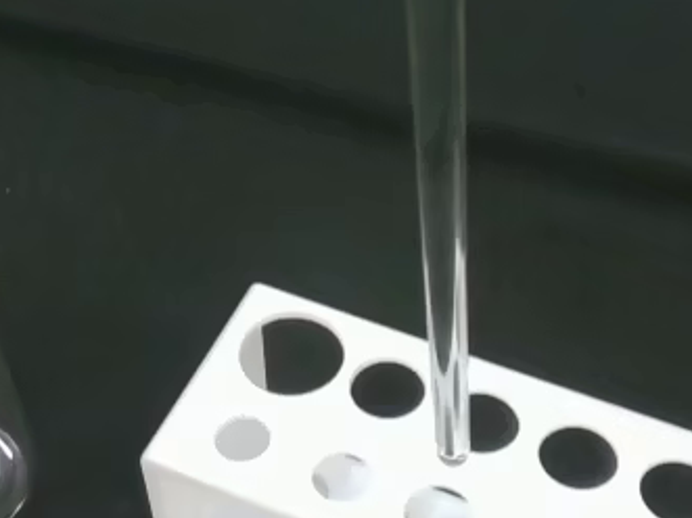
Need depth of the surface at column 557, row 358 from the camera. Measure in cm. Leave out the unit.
49.1
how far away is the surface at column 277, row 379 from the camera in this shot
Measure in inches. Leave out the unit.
19.1
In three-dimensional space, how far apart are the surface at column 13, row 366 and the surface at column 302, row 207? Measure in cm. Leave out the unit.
13.7
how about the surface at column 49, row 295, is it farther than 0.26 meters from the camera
yes
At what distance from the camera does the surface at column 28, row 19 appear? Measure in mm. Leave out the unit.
627
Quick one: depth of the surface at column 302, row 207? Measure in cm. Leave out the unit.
54.4
